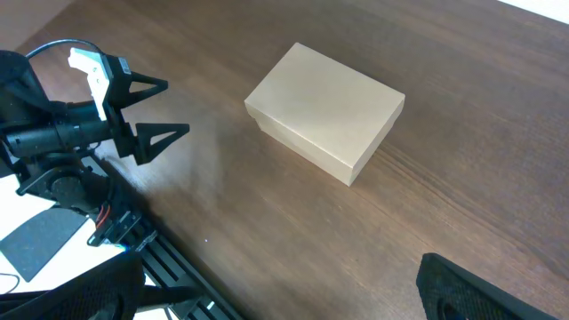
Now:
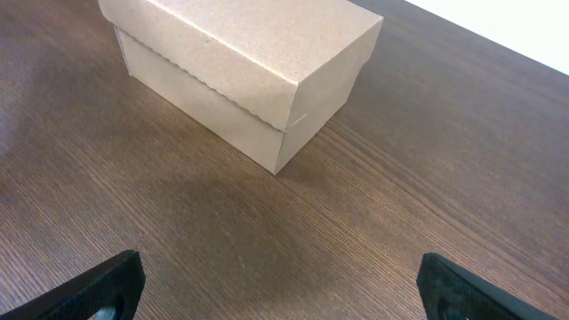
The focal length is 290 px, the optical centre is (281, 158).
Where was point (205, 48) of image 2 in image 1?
[307, 143]
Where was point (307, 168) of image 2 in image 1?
[367, 180]
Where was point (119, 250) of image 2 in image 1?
[283, 231]
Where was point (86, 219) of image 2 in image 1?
[266, 218]
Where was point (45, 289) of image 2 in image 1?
[262, 247]
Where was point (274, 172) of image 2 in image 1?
[348, 185]
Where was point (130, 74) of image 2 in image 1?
[261, 130]
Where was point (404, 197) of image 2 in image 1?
[426, 193]
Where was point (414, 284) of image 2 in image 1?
[424, 242]
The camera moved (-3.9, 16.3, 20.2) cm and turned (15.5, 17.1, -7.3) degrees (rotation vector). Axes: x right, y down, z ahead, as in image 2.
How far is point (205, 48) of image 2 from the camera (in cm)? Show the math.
In image 1: (307, 143)
Lens distortion: small
Without the rotation = (307, 143) rotated by (-15.5, -17.1, 7.3) degrees = (215, 221)
Shift in y = 221 − 48 = 173 px
Pixels from centre = 221 − 158 = 63 px
Depth = (focal length × move down − pixels from centre × move ahead) ÷ shift = (290 × 16.3 − 63 × 20.2) ÷ 173 = (4727 − 1272.6) ÷ 173 = 3454.4 ÷ 173 = 20.0 cm
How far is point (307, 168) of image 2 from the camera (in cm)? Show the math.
In image 1: (367, 180)
Lens distortion: small
Without the rotation = (367, 180) rotated by (-15.5, -17.1, 7.3) degrees = (272, 266)
Shift in y = 266 − 168 = 98 px
Pixels from centre = 266 − 158 = 108 px
Depth = (focal length × move down − pixels from centre × move ahead) ÷ shift = (290 × 16.3 − 108 × 20.2) ÷ 98 = (4727 − 2181.6) ÷ 98 = 2545.4 ÷ 98 = 26.0 cm
